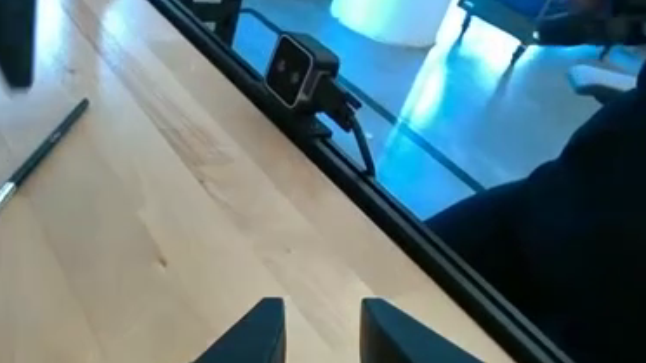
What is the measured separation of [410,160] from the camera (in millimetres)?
2413

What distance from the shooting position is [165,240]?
283 millimetres

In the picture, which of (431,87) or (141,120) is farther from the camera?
(431,87)

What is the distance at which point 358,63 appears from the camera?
10.464 feet

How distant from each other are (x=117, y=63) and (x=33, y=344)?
27.5 centimetres

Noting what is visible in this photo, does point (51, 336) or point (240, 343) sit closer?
point (240, 343)

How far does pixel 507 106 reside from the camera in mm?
3317

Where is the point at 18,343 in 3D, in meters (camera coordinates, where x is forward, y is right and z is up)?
(0.206, -0.120, -0.063)

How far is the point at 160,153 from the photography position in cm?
34.7

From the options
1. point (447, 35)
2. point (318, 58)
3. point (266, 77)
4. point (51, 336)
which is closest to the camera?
point (51, 336)

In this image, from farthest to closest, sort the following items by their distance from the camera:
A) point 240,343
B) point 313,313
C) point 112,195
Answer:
point 112,195
point 313,313
point 240,343

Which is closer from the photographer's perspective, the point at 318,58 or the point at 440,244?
the point at 440,244

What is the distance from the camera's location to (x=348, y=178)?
38.9 cm

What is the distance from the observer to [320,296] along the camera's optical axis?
286mm

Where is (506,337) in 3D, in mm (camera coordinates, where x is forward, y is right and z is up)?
(307, 98, -84)

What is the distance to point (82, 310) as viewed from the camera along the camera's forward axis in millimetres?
229

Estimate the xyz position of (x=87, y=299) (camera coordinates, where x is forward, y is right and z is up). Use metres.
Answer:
(0.235, -0.103, -0.052)

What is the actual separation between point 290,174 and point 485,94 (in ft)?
10.445

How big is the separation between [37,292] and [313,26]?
3.407 m

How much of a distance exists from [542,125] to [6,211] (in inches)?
129.51

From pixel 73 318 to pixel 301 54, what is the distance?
0.258 m

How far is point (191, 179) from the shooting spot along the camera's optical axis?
1.097 feet

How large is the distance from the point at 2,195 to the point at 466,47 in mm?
4045
